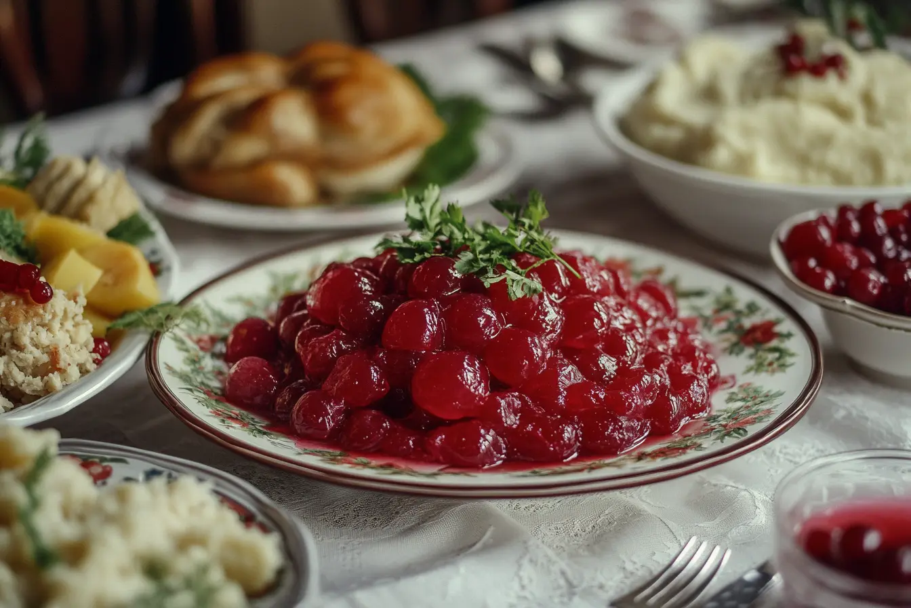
Query: What distance is point (366,302) from the camera at?
Result: approximately 556 mm
Query: Is point (193,126) or the glossy cranberry near (466,445) the nearer one?
Result: the glossy cranberry near (466,445)
Query: What distance is the yellow potato chunk near (120,279) from the camera at?
Result: approximately 590 mm
